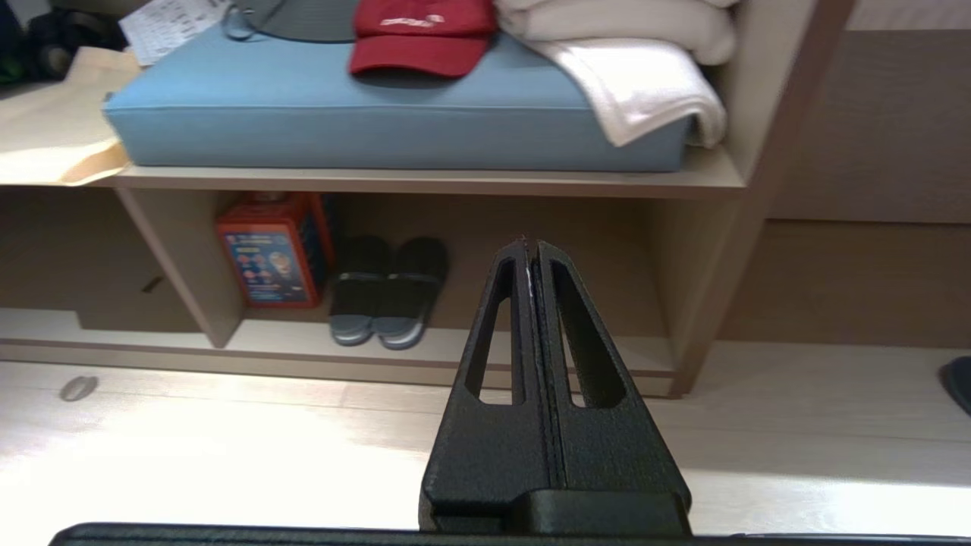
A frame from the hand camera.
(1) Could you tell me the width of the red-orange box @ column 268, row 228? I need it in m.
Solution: I'd say 0.154 m.
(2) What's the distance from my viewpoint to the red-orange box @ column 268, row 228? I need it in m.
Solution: Somewhere near 0.825 m.
